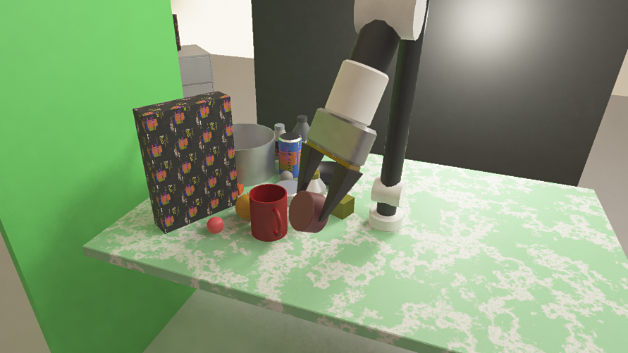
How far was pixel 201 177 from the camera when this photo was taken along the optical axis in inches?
38.47

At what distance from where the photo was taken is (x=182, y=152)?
919mm

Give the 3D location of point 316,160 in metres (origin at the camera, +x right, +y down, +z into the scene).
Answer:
(0.003, -0.021, 0.529)

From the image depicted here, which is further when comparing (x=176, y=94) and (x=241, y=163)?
(x=176, y=94)

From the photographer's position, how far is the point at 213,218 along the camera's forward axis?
958 millimetres

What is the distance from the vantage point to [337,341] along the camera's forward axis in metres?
1.641

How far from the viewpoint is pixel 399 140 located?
911 millimetres

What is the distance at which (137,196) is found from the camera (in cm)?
140.0

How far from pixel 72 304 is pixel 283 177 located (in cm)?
72.6

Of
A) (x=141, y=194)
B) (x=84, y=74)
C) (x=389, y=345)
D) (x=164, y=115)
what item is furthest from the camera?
(x=389, y=345)

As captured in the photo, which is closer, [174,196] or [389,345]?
[174,196]

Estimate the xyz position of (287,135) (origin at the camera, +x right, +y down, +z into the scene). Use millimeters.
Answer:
(-74, -117, 1184)

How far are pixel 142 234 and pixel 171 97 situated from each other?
0.671m

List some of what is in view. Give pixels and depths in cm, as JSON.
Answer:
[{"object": "cube", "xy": [345, 207], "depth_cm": 101.9}, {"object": "can", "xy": [290, 153], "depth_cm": 116.8}, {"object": "ball", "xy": [215, 225], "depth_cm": 94.8}, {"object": "cylinder", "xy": [306, 212], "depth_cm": 50.1}]

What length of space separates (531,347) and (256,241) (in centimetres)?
57.4

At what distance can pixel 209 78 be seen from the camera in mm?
2505

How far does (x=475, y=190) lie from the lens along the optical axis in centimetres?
117.2

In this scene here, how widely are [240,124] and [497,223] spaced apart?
0.775 metres
